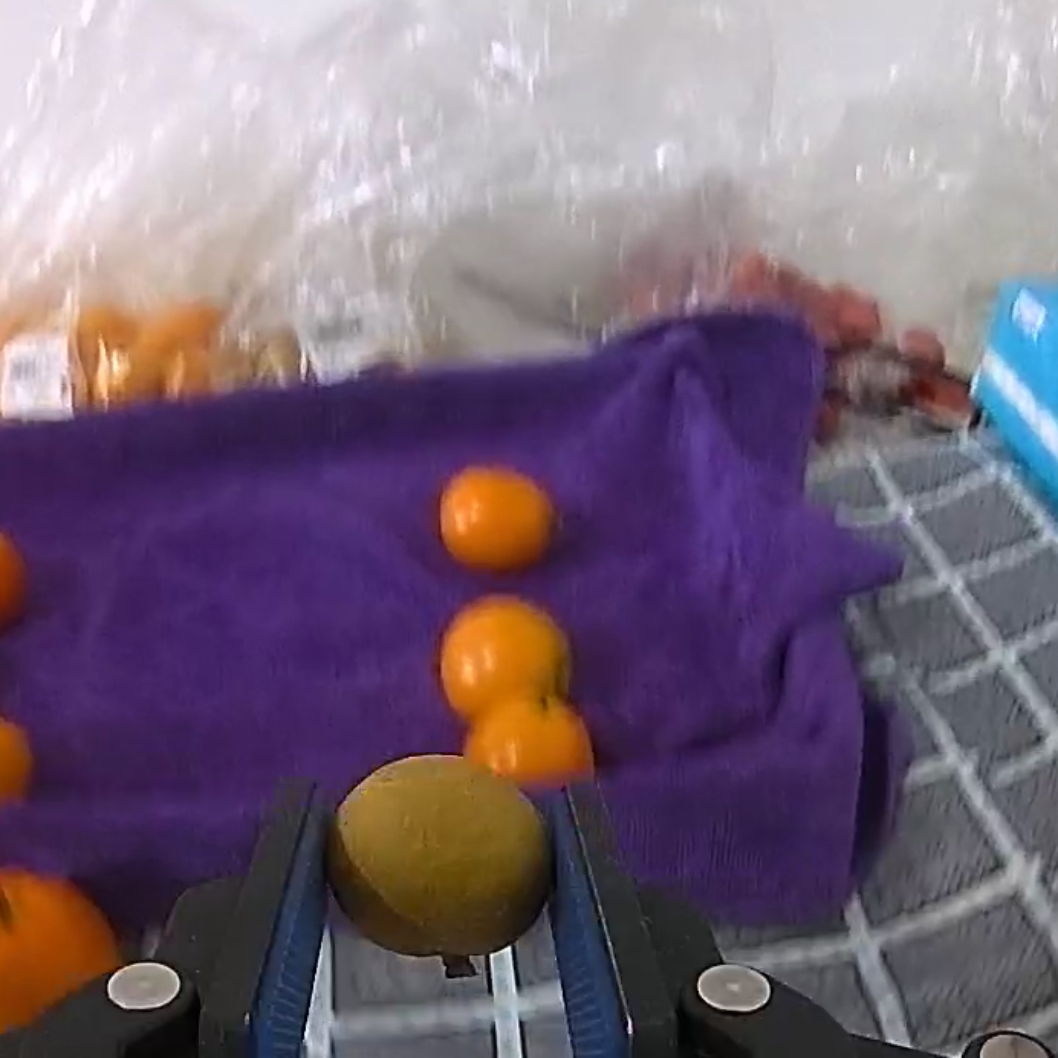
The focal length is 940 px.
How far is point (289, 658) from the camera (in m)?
0.286
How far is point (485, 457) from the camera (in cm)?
35.5
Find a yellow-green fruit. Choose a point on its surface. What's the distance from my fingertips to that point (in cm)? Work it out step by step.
Where the fingertips would meet: pixel (445, 830), depth ≈ 12.9 cm
Yellow-green fruit: pixel (439, 853), depth ≈ 10.3 cm
Ahead = object depth - fingertip depth = 10.3 - 12.9 = -2.6 cm
Right of the fingertips ≈ -0.1 cm
Down from the fingertips ≈ -0.5 cm
Straight-line distance = √(ahead² + right² + down²) = √((-2.6)² + (-0.1)² + (-0.5)²) = 2.6 cm
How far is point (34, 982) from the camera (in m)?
0.177
